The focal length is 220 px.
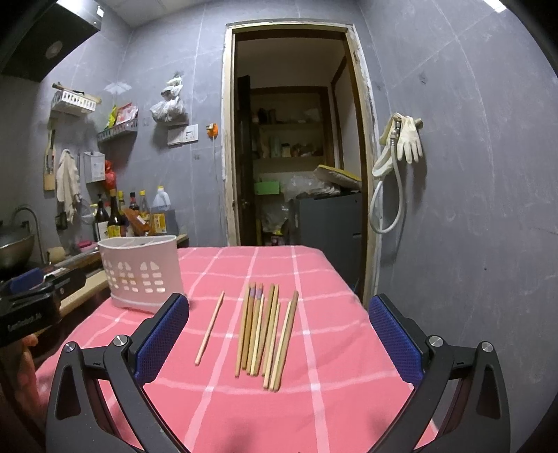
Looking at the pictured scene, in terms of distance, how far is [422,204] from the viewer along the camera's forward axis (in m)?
0.733

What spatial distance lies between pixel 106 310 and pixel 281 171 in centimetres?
213.4

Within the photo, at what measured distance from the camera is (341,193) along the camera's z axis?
1.411 metres

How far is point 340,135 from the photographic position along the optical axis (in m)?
1.903

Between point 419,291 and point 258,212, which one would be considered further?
point 258,212

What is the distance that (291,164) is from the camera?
7.291 feet

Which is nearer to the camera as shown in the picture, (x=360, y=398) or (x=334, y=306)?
(x=360, y=398)

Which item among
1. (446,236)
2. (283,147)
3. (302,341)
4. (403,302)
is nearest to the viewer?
(302,341)

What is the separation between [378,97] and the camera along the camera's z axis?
2.813 ft

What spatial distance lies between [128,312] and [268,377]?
0.288 m

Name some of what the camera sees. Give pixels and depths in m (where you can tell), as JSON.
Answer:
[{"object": "open doorway", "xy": [296, 157], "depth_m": 2.191}, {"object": "hose", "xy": [396, 165]}, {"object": "single chopstick", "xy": [209, 328], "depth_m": 0.282}, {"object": "holder", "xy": [141, 274], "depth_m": 0.298}]

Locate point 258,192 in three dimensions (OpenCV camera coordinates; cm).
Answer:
(-18.3, -40.2, 211.4)

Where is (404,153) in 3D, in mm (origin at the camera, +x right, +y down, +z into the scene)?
(494, -307, 683)

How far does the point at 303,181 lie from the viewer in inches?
57.88

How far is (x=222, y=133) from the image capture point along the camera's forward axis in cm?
92.9

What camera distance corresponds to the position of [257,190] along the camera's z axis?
6.930 ft

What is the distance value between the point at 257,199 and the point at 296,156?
2.037ft

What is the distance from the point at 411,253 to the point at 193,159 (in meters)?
1.121
